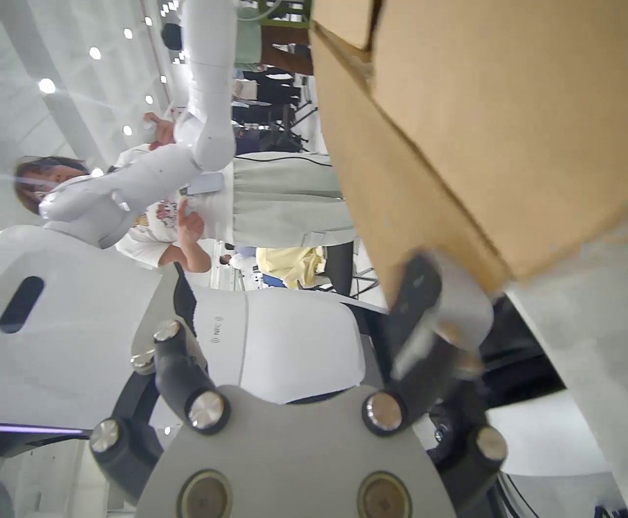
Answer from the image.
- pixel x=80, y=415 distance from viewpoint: 0.25 m
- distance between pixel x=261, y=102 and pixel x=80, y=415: 3.67 m
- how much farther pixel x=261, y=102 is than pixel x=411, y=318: 3.09 m
